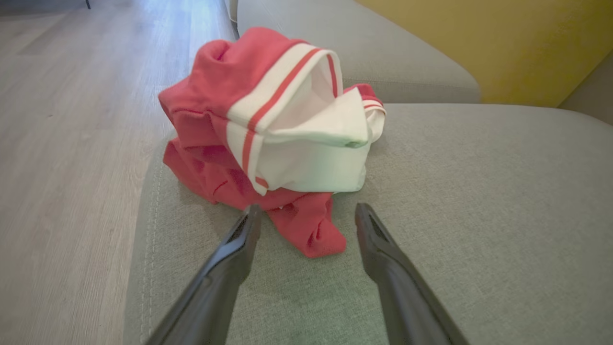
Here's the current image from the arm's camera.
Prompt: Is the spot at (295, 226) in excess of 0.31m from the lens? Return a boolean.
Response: false

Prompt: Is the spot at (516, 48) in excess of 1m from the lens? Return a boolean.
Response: false

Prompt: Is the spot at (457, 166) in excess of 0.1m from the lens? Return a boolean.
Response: true

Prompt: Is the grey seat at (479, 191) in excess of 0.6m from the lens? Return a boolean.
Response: false

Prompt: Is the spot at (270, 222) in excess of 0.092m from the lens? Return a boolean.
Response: true

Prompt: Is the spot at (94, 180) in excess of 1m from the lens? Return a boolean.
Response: false

